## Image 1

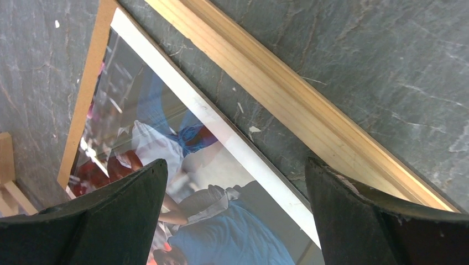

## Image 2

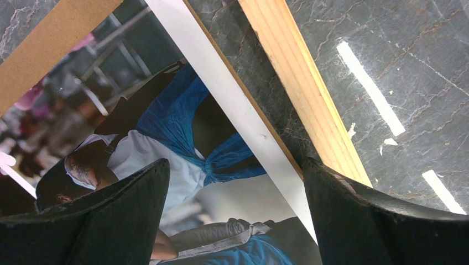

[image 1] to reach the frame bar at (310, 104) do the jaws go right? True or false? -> True.
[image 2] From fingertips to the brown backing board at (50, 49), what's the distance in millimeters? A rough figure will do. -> Around 129 millimetres.
